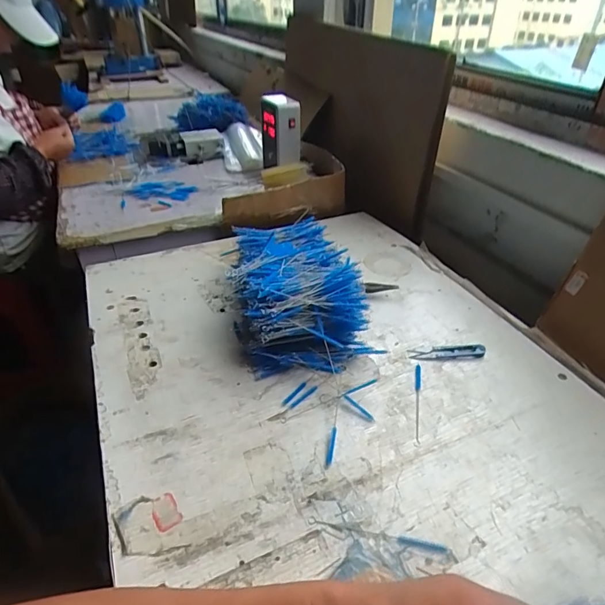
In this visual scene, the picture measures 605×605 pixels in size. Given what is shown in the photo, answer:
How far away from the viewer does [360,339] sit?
621 mm

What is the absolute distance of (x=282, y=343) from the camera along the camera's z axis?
57.5 centimetres

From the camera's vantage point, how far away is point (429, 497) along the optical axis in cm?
44.4

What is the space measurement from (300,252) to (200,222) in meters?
0.330

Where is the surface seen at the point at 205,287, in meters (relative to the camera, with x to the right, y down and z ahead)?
(-0.167, -0.026, 0.762)

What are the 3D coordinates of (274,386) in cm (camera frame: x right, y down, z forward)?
(-3.6, 10.7, 56.6)

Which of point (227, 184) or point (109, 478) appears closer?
point (109, 478)

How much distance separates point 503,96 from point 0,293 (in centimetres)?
131.8

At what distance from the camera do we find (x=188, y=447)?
49.4 cm

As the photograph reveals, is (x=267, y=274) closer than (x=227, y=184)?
Yes

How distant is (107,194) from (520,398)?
949 mm

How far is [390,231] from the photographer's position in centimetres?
95.2

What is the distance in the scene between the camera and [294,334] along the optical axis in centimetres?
56.9

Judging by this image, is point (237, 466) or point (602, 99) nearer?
point (237, 466)

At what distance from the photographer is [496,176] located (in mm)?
810

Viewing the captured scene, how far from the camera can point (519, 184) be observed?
2.549ft

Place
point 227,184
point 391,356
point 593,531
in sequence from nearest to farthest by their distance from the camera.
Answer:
point 593,531, point 391,356, point 227,184

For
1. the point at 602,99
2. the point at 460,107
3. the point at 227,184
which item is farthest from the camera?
the point at 227,184

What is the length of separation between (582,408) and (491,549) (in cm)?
24.3

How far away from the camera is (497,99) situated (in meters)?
0.871

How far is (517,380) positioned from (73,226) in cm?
84.8

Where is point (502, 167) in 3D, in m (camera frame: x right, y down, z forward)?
(0.358, -0.241, 0.793)

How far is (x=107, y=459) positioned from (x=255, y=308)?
0.239 m
